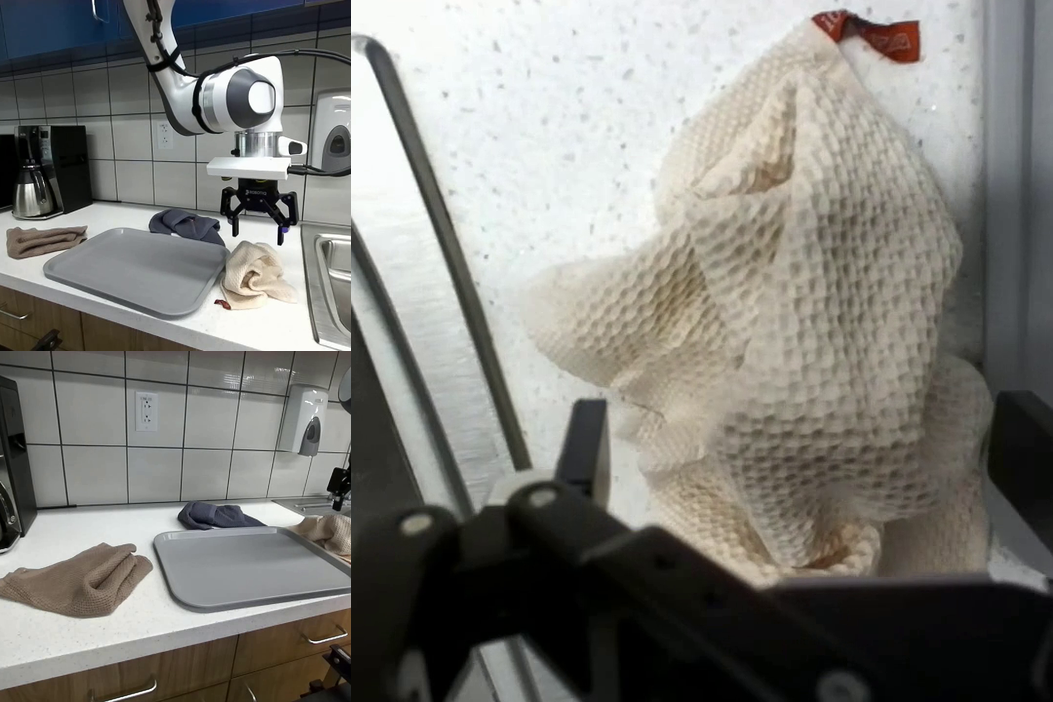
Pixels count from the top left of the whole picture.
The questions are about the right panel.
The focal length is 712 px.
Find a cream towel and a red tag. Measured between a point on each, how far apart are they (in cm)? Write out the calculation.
Cream towel: at (845, 322), depth ≈ 18.4 cm
Red tag: at (889, 42), depth ≈ 23.1 cm
Difference in the image plane ≈ 9.6 cm
Depth difference = 23.1 − 18.4 = 4.7 cm
Total distance = √(difference in the image plane² + depth difference²) = √(9.6² + 4.7²) = 10.7 cm
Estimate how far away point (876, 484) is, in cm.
19.3
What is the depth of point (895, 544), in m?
0.264
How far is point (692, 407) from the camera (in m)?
0.264
